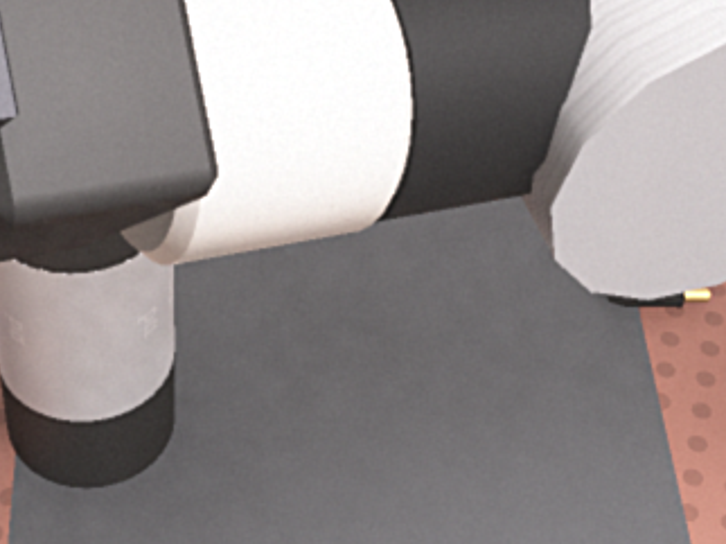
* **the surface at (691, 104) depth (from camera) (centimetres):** 31.9
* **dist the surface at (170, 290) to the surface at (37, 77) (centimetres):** 29.8
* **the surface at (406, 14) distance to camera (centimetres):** 30.8
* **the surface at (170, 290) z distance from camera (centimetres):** 55.8
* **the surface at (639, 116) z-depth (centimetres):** 31.6
